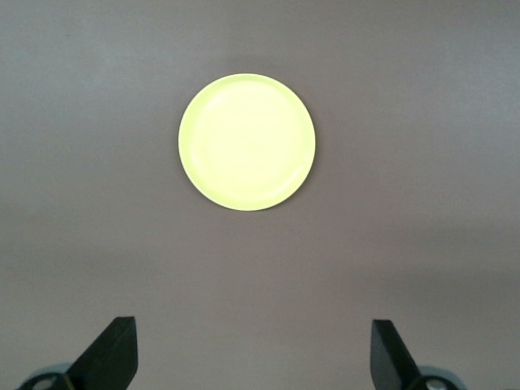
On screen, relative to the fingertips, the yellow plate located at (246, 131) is higher.
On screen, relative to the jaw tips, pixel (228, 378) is lower.
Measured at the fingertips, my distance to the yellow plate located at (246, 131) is 41 centimetres.
